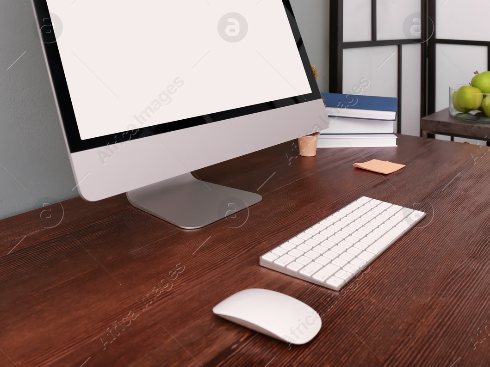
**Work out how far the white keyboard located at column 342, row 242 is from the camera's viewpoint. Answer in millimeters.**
886mm

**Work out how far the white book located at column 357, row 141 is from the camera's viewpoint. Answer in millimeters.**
1445mm

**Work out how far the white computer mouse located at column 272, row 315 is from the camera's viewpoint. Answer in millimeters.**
706mm

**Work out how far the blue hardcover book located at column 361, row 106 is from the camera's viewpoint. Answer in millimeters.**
1427mm

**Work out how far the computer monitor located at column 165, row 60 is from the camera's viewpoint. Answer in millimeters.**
960mm

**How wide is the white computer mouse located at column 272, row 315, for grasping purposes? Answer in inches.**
2.0in

